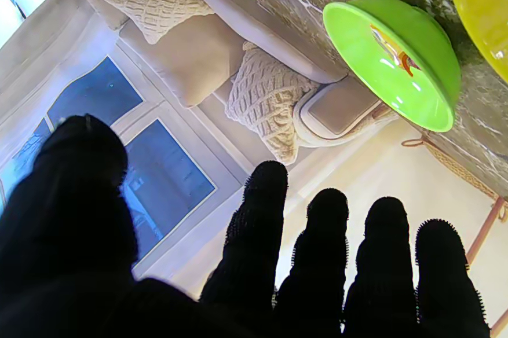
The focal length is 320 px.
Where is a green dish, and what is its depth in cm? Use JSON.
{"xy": [395, 21], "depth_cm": 21.3}
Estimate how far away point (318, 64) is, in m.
0.608
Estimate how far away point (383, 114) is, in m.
0.566
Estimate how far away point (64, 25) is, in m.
0.808
